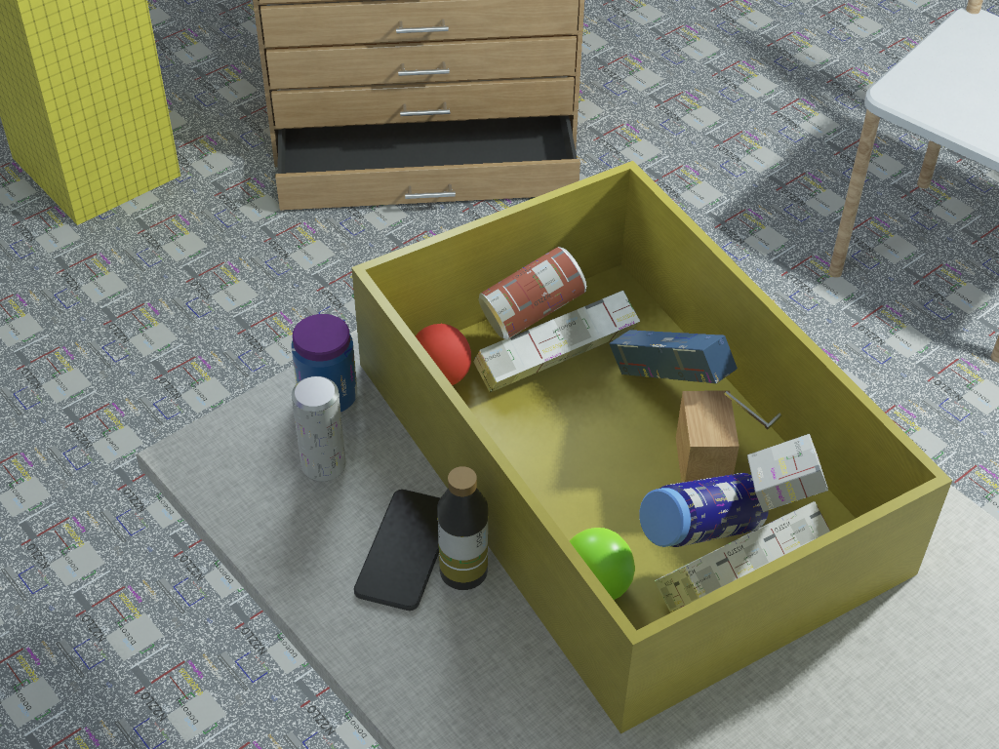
- distance camera the spot at (x=433, y=373)
Report lengths in centimetres. Roughly is fine. Reply in plain English.
- The depth is 165 cm.
- How far apart are the box @ (x=741, y=556) and the phone @ (x=402, y=552) in real space, point to point? Report lengths in centimetres. Roughly is fine. Reply in plain English.
- About 38 cm apart.
- How far into the scene is the phone @ (x=402, y=552), counting from the camera? Report lengths in centimetres. Roughly is fine. Reply in plain English.
- I'd estimate 168 cm.
- How far is the box @ (x=741, y=556) from where the picture was taken? Report lengths in centimetres. Roughly is fine. Reply in plain English.
- That's 158 cm.
- Say the depth of the spot at (x=276, y=361). Report lengths in centimetres. Roughly is fine. Reply in plain English.
- Around 297 cm.
- Tell which is farther away: the spot at (x=548, y=627) or the spot at (x=565, y=77). Reply in plain English.
- The spot at (x=565, y=77), by depth.
- Estimate depth: the spot at (x=703, y=167). Report lengths in centimetres. Roughly is fine. Reply in plain English.
- I'd estimate 339 cm.
- How much is the distance from the spot at (x=829, y=421) to the spot at (x=475, y=436)? Report lengths in centimetres. Roughly is fine. Reply in plain English.
- The distance is about 42 cm.
